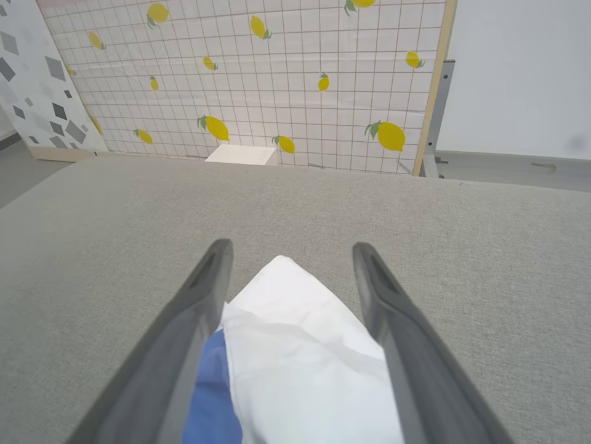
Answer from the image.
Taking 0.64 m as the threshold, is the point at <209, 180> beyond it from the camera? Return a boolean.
False

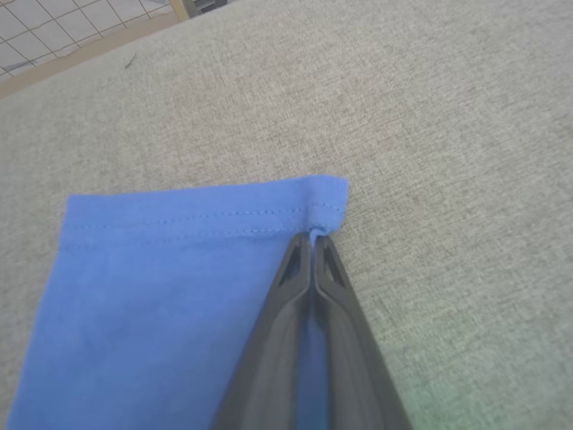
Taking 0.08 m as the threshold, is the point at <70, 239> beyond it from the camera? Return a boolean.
True

